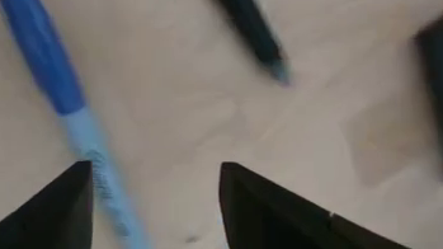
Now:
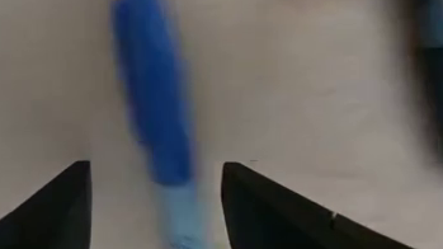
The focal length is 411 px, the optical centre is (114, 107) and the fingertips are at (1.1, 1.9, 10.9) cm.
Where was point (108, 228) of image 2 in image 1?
[24, 147]
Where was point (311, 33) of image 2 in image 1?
out of view
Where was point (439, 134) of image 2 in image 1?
[248, 44]
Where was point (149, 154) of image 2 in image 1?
[48, 97]
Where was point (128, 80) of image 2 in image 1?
[20, 46]
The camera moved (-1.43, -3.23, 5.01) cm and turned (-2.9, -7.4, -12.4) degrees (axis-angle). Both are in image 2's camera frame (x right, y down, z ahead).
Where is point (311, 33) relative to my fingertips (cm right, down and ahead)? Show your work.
Match in image 1: out of view, so can't triangulate
Depth: about 12.5 cm
Right of the camera = (x - centre x) * depth / focal length = (311 - 114) * 12.5 / 411 = 6.0 cm
Down from the camera = (y - centre y) * depth / focal length = (33 - 107) * 12.5 / 411 = -2.3 cm
Offset = (right, down, depth) - fingertips = (6.0, -2.3, 12.5) - (1.1, 1.9, 10.9) = (4.9, -4.2, 1.6) cm
Between the fingers? no
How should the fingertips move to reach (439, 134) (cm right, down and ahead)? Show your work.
Match in image 1: (248, 44)
Lens distortion: small
Corrected for the turn = (248, 44) rotated by (2.9, 7.4, 12.4) degrees = (324, 57)
Disparity in x = 324 - 439 = -115 px
Pixels from centre = 324 - 114 = 210 px
Depth = (focal length * move right - pixels from centre * move ahead) / disparity = (411 * (-1.43) - 210 * 5.01) / (-115) = (-587.73 - 1052.1) / (-115) = -1639.83 / (-115) = 14.3 cm
Right of the camera: about 11.5 cm
Down from the camera: about 0.9 cm
Offset = (right, down, depth) - fingertips = (11.5, 0.9, 14.3) - (1.1, 1.9, 10.9) = (10.4, -1.0, 3.4) cm
Between the fingers? no
